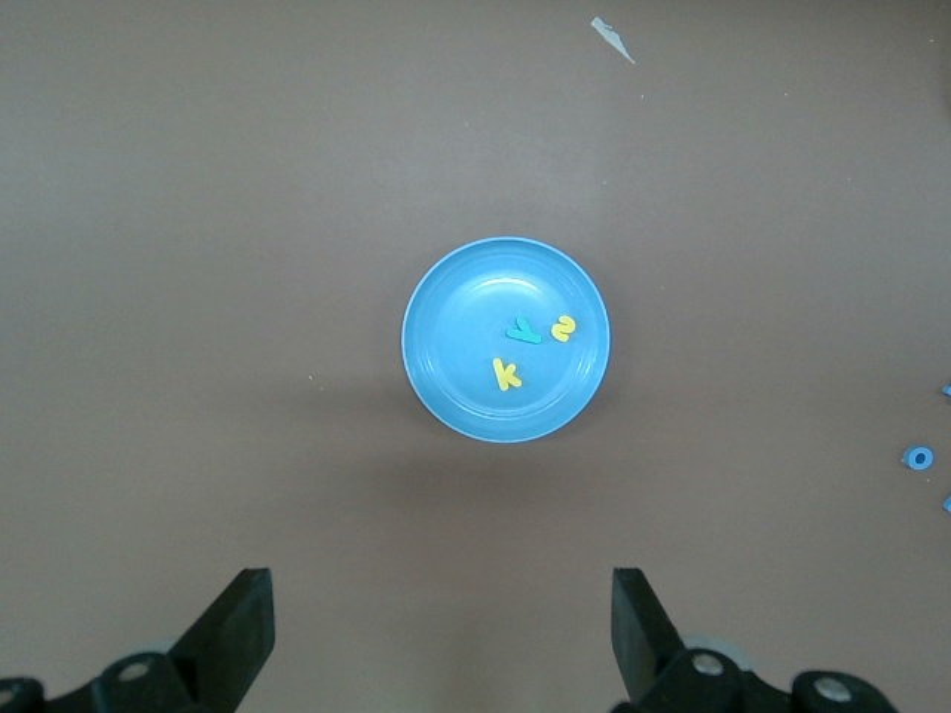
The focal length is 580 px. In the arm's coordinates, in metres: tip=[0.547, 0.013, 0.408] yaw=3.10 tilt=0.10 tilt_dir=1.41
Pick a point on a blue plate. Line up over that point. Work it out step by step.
Blue plate: pixel (507, 333)
Spot straight below the gripper: (474, 348)
Gap right in the image ≈ 0.033 m
Gap up in the image ≈ 0.014 m
Image right, in the arm's axes = (cos(yaw), sin(yaw)) = (cos(3.10), sin(3.10)) = (-0.999, 0.042)
Image up, in the arm's axes = (-sin(yaw), cos(yaw)) = (-0.042, -0.999)
Move = gap right * image right + gap up * image up = 0.033 * (-0.999, 0.042) + 0.014 * (-0.042, -0.999) = (-0.034, -0.013) m
Goal = tip + move = (0.547, 0.013) + (-0.034, -0.013) = (0.513, 0.000) m
Distance to move = sqrt((-0.034)^2 + (-0.013)^2) = 0.036 m
Lined up before moving (within 0.02 m)? 0.036 >= 0.02, so no
